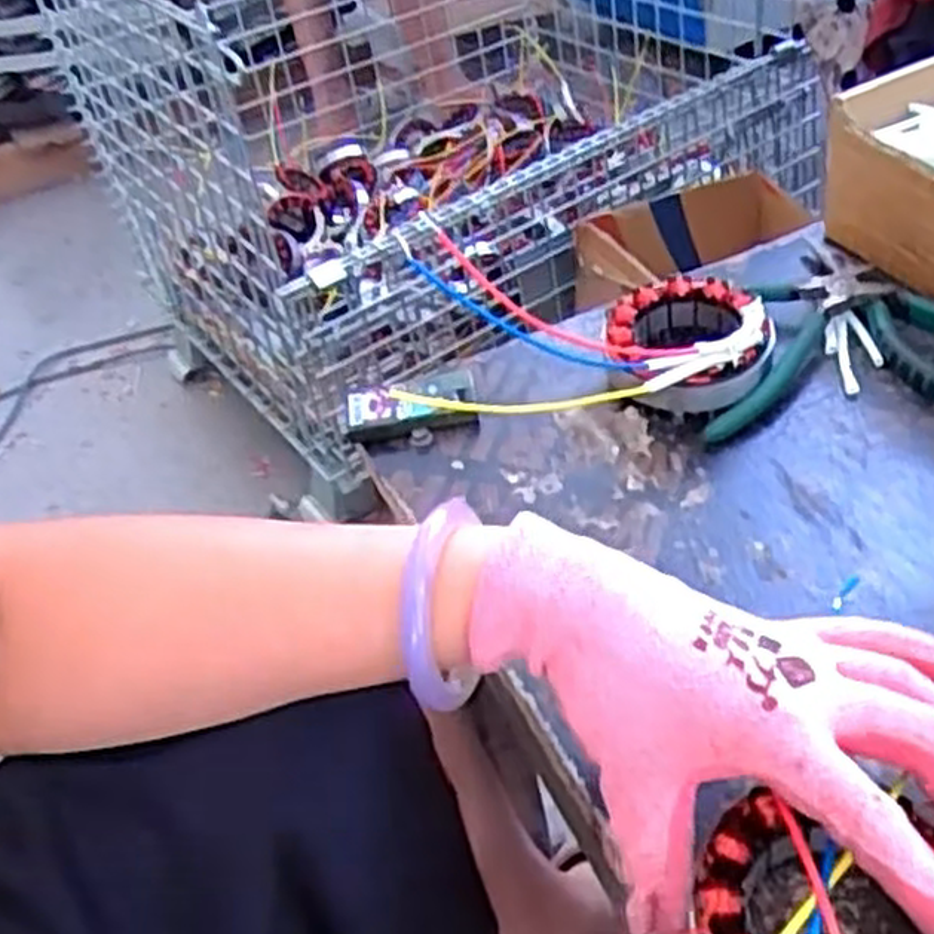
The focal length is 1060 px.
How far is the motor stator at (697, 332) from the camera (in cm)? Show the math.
Edge pixels: (601, 337), (775, 337)
Physical span ~ 9.2 cm
Apparent span = 775 - 601 = 174 px
Distance = focal length * physical span / apparent span = 1060 * 9.2 / 174 = 56.0 cm
